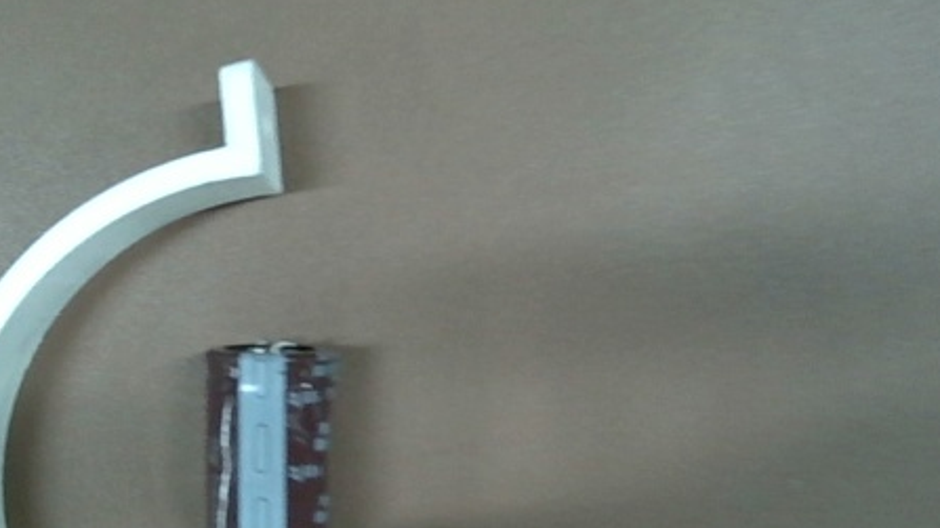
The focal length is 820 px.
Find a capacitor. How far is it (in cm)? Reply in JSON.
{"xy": [270, 388], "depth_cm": 17.4}
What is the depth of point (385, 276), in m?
0.201
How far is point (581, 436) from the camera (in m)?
0.205
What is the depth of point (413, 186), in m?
0.199
